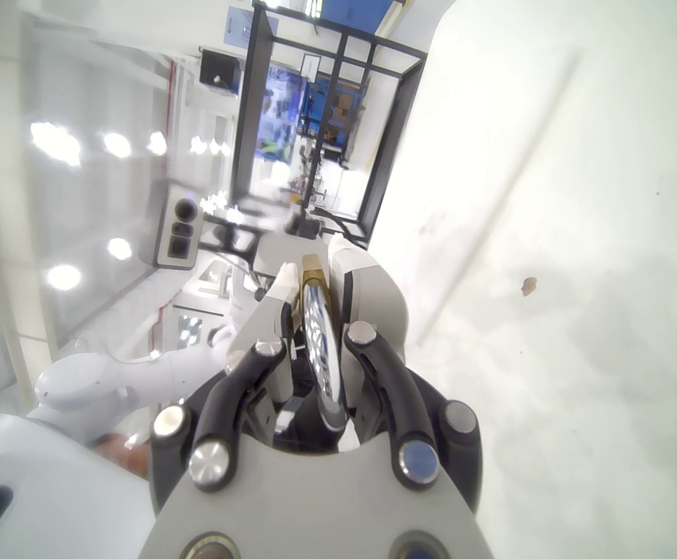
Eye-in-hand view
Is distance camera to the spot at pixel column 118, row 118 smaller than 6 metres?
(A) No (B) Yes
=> B
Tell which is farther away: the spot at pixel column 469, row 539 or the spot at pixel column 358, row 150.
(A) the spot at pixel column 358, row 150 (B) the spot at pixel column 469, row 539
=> A
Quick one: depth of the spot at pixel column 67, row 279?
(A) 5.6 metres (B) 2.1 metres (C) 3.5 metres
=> C
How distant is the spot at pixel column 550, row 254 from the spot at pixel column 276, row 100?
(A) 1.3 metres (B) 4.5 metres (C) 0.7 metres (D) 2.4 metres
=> B
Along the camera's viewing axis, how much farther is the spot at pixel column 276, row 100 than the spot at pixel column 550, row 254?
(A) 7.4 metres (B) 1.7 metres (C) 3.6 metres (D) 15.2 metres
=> C
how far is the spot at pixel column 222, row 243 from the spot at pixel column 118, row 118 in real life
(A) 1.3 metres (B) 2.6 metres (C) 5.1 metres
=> C
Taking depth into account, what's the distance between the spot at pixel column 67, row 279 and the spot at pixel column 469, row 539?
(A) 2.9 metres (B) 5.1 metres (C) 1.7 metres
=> B
